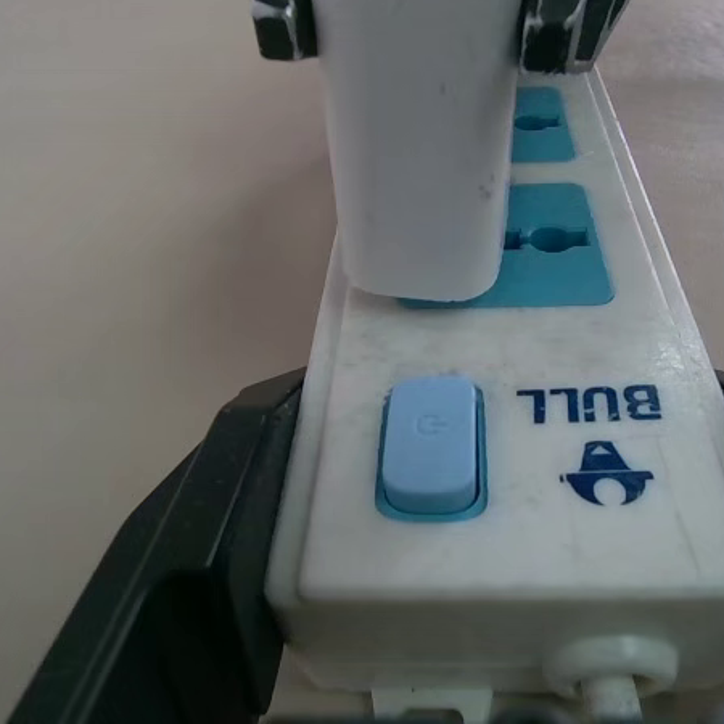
<question>Grasp planning: width of the blue switch (centimetres)? Answer in JSON.</question>
<answer>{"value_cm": 1.2}</answer>
<question>Compute the norm of the vector from the power strip to the blue outlet faces. [centimetres] Answer in JSON.</question>
<answer>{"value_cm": 4.3}</answer>
<question>Please identify which of the blue switch and the blue outlet faces is nearest the camera. Answer in JSON.</question>
<answer>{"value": "blue switch"}</answer>
